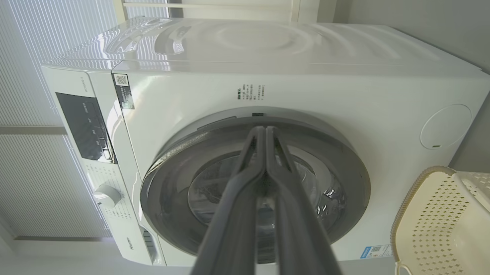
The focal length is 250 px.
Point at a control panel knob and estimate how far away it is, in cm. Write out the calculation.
Pixel: (105, 193)
Endpoints: (97, 187), (114, 204)
Apparent span = sqrt((114 - 97)^2 + (204 - 187)^2) = 24 px
True span: about 5.2 cm
Distance = focal length * true span / apparent span = 250 * 5.2 / 24 = 54.2 cm
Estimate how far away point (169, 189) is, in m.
0.490
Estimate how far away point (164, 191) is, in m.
0.490
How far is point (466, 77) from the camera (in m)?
0.445
